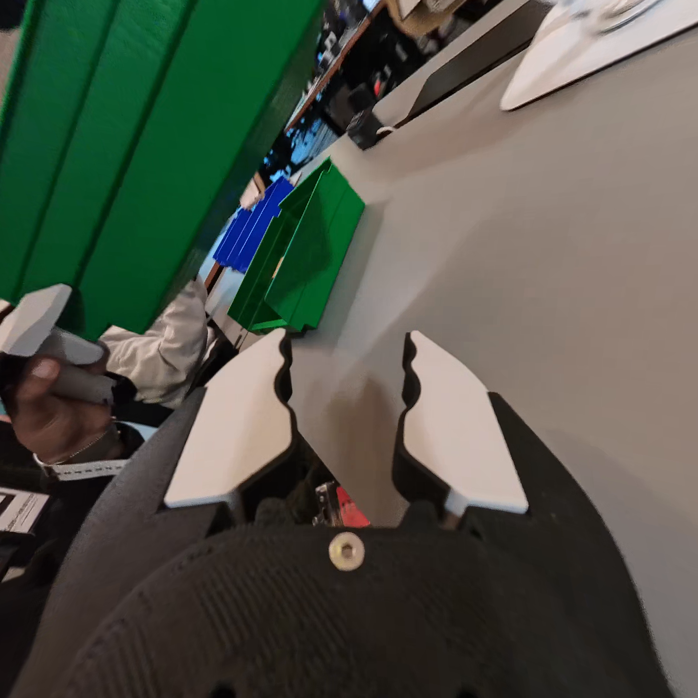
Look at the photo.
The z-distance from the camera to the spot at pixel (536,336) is 217 mm.
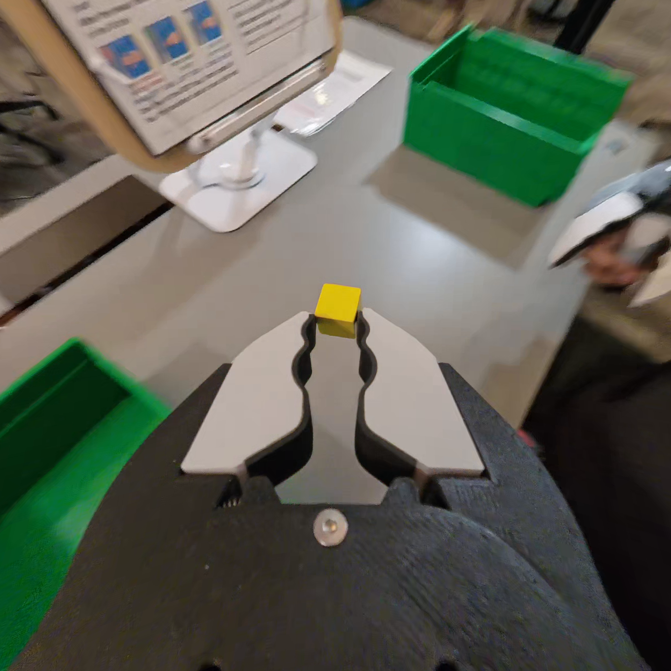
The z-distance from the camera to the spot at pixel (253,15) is 297 mm.
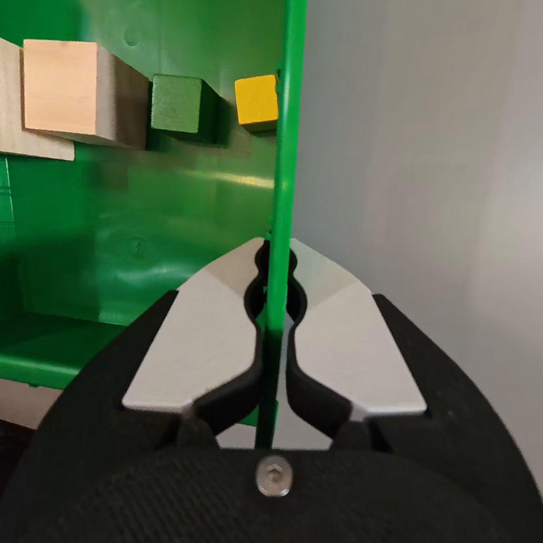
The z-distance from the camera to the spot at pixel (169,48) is 168 mm.
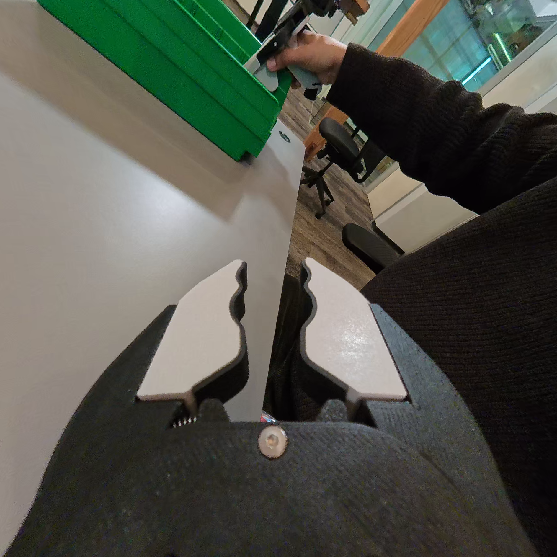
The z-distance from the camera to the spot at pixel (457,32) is 4024 mm.
